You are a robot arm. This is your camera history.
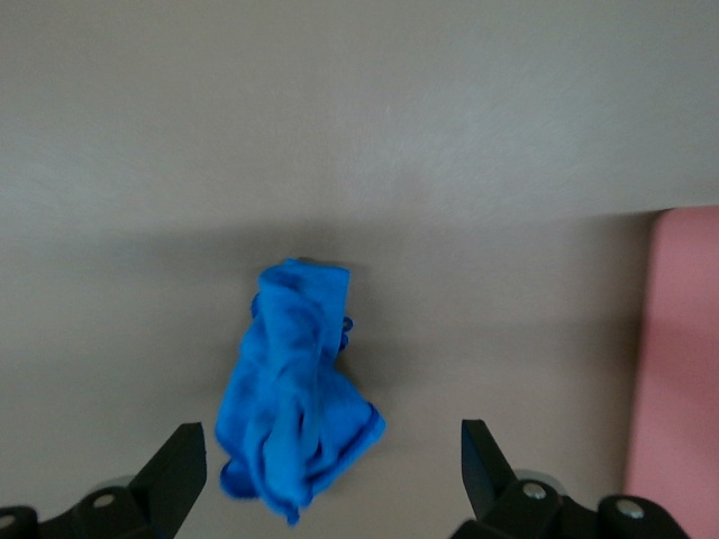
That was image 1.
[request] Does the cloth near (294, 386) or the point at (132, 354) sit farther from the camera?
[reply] That's the point at (132, 354).
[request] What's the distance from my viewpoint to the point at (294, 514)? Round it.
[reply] About 25 cm.
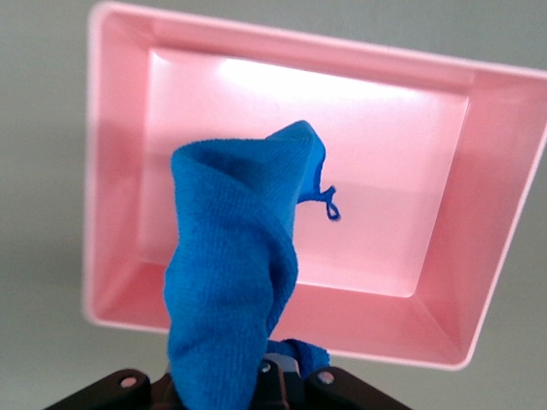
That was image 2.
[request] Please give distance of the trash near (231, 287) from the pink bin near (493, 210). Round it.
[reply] Close to 28 cm.
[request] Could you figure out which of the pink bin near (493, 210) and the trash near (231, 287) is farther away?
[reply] I'd go with the pink bin.
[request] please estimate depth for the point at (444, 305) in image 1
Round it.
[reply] The point at (444, 305) in image 1 sits about 28 cm away.
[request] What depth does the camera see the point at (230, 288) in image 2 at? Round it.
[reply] Roughly 11 cm.
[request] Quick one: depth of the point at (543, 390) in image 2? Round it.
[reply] Looks like 45 cm.
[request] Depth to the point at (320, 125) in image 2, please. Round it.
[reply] Its depth is about 36 cm.
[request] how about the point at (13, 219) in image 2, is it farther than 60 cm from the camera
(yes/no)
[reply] no
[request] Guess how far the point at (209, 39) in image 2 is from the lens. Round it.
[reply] About 30 cm from the camera.
